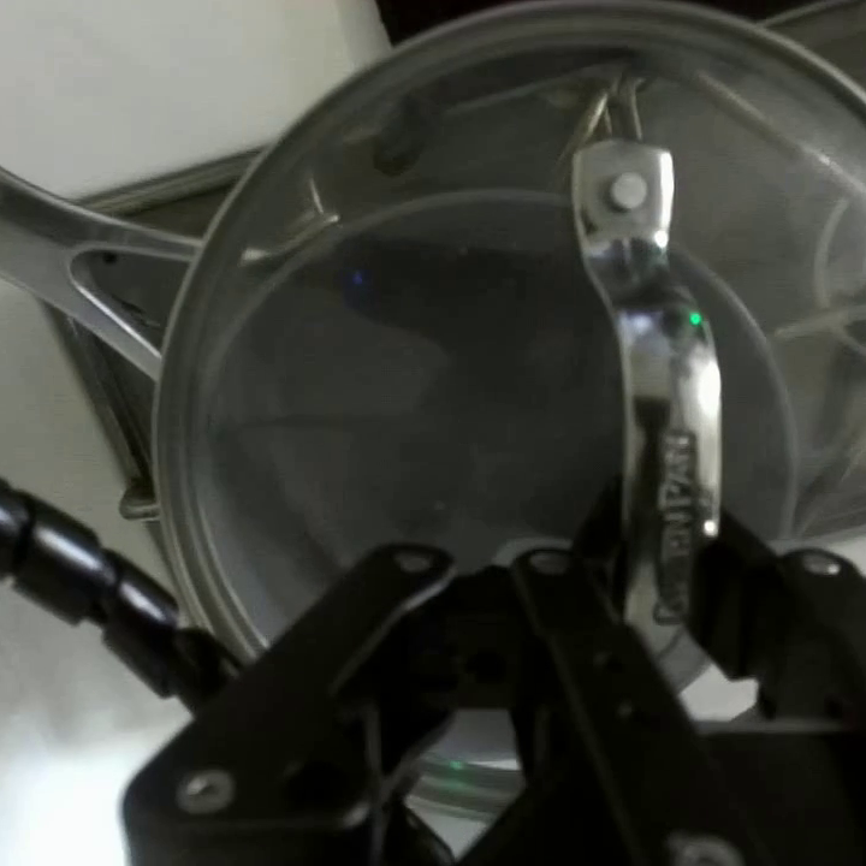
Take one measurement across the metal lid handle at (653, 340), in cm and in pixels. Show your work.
Actual size ≈ 7.6 cm
Opposite edges: (621, 137), (691, 571)
Size in pixels = √((691 - 621)² + (571 - 137)²) = 440 px
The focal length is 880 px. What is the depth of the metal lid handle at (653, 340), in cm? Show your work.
Depth = focal length · actual size / size in pixels = 880 · 7.6 / 440 = 15.2 cm
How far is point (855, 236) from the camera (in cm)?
18.0
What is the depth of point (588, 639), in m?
0.10
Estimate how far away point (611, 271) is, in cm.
15.2
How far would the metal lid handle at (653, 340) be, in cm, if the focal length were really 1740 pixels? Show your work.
Depth = focal length · actual size / size in pixels = 1740 · 7.6 / 440 = 30.1 cm
